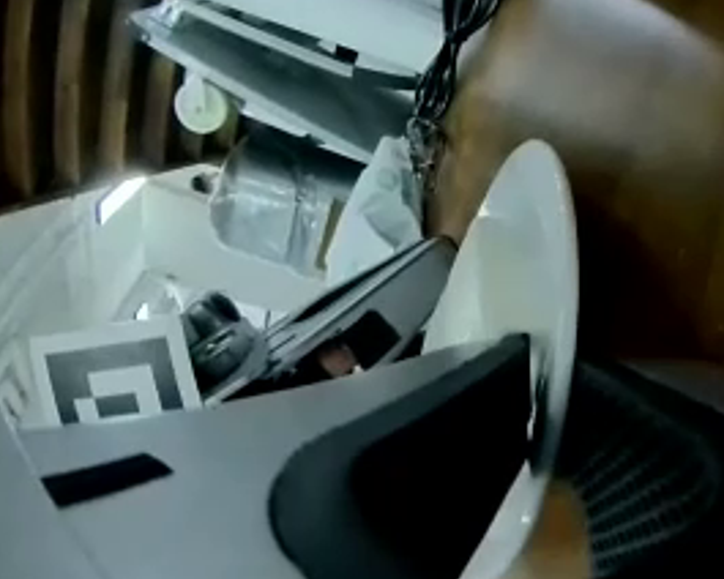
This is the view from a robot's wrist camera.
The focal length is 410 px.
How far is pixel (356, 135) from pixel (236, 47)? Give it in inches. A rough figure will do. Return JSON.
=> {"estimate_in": 18}
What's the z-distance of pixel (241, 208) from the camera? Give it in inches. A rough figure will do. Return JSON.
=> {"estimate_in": 110}
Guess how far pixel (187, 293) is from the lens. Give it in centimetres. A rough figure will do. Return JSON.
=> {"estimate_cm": 558}
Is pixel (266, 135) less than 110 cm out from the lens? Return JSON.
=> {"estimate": false}
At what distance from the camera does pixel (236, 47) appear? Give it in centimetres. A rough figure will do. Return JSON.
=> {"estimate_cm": 113}
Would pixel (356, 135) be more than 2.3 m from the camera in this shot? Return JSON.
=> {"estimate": false}
